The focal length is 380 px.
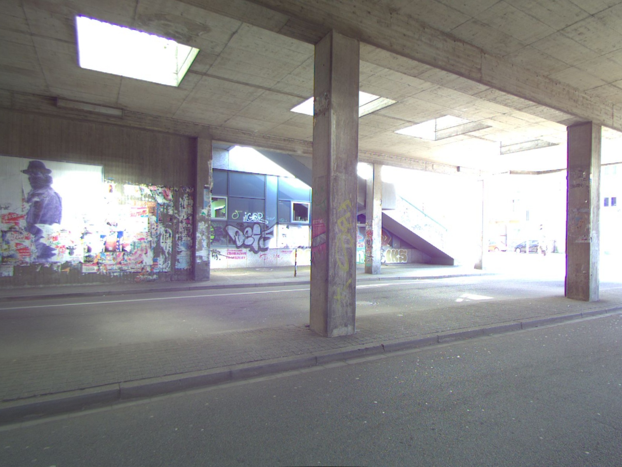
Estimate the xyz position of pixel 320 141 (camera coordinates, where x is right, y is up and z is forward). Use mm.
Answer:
(130, 1222, 5336)

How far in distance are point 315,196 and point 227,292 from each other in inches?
217

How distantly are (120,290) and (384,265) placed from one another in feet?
37.0

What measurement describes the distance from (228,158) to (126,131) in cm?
530

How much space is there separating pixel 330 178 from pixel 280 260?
12.8m

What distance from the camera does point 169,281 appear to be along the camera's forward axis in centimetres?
1150

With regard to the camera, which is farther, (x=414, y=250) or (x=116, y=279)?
(x=414, y=250)

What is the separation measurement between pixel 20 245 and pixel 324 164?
9477 mm

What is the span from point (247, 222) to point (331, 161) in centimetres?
1223

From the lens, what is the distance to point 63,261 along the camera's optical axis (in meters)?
10.9

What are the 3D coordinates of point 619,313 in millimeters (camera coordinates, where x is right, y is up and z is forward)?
(6210, -1536, 7411)

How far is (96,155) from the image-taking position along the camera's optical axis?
11.3 m

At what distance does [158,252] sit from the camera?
12.1 m

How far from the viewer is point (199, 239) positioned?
40.8 ft

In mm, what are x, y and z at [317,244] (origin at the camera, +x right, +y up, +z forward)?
(90, -152, 5321)

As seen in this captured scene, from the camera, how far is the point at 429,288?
10945 mm

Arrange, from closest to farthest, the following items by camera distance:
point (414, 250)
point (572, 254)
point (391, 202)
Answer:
point (572, 254) < point (391, 202) < point (414, 250)

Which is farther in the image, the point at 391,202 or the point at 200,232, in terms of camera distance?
the point at 391,202

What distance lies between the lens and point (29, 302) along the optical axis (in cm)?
838

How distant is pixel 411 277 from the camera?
576 inches

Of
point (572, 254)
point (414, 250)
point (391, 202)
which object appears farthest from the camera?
point (414, 250)

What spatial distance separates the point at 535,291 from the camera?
33.3 feet

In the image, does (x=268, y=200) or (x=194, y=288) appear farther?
(x=268, y=200)
